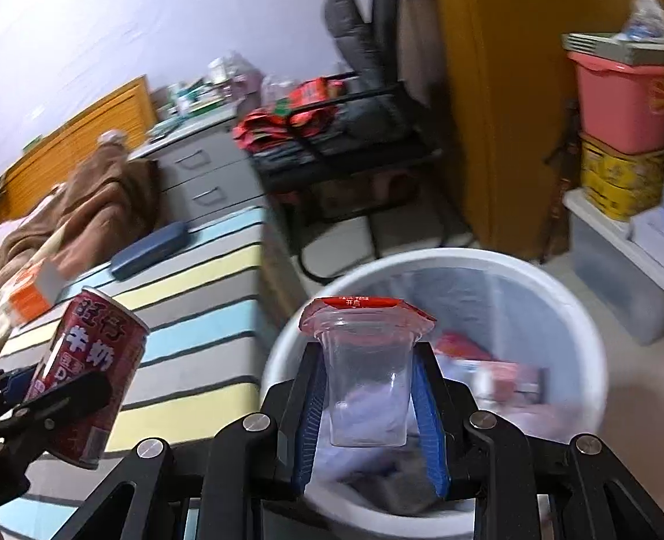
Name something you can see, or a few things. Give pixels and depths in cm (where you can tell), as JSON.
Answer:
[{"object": "clear plastic cup", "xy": [369, 381]}, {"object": "white trash bin", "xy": [574, 346], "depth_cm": 20.2}]

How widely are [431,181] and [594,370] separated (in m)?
1.136

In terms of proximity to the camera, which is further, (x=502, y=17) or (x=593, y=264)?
(x=593, y=264)

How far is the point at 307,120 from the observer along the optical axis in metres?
0.794

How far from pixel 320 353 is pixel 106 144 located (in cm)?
126.3

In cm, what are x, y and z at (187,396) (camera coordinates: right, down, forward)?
(-12.4, 10.7, 27.2)

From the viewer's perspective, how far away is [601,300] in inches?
29.06

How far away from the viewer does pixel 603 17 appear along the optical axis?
487 mm

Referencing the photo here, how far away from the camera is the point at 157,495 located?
5.4cm

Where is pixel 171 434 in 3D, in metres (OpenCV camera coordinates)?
(-0.132, 0.132, 0.245)

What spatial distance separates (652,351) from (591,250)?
31.0 centimetres

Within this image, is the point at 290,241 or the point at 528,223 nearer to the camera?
the point at 528,223

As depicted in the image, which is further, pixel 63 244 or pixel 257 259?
pixel 63 244

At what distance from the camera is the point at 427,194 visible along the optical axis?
134.7 centimetres

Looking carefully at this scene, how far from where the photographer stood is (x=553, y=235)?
2.833 ft

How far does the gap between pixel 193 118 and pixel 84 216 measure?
1.664 ft

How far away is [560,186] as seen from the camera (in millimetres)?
773

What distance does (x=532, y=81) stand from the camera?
61.7cm
